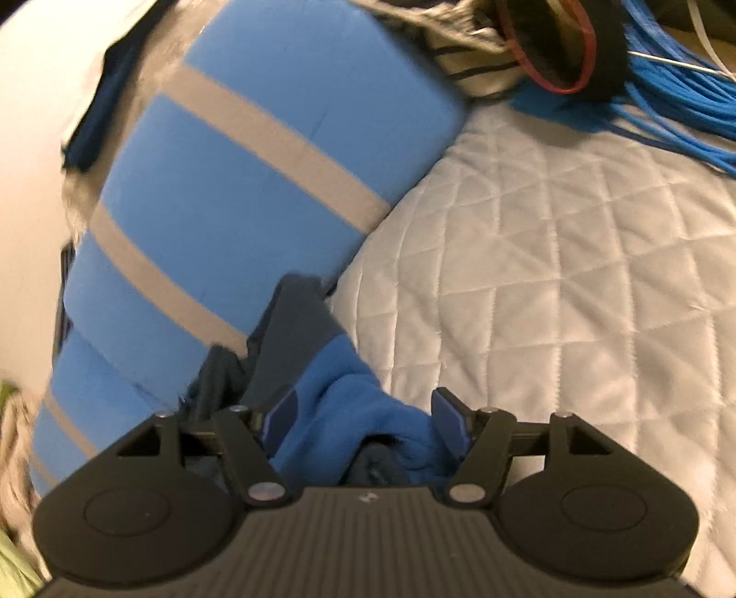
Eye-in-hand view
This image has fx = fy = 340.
Depth-wise, which is further back, point <391, 282> or point <511, 263>? -> point <391, 282>
Camera-to-point <533, 172> range? No need to be exact. -> 0.23 m
Depth to point <109, 221>, please. No need to be exact. -> 0.33 m
Is the camera closer to point <122, 172> than to point <573, 366>? -> no
How far away from the viewer does point <502, 203> sit? No need to be exact. -> 0.25 m
how far away is point <391, 282> from point <109, 221>
No need to be exact. -> 0.36 m
In the actual world, point <122, 172> is how far from point <511, 263>? No need to be exact. -> 0.43 m
